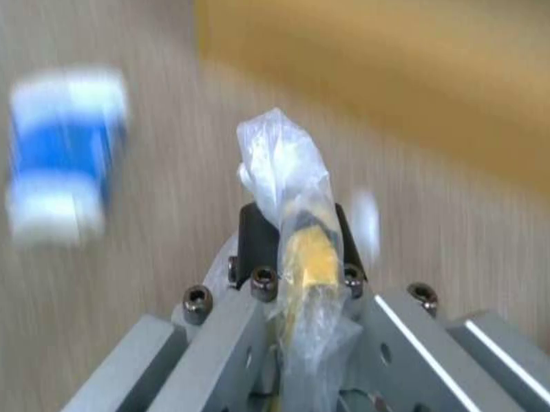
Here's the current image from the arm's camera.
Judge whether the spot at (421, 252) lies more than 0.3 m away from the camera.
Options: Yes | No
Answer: Yes
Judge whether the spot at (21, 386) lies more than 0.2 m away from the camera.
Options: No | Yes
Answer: Yes
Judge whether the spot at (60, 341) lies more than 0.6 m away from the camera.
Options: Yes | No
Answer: No
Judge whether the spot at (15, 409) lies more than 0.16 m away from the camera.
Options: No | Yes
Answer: Yes
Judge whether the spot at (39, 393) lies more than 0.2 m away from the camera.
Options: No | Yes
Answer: Yes
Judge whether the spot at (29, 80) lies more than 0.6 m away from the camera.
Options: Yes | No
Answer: No
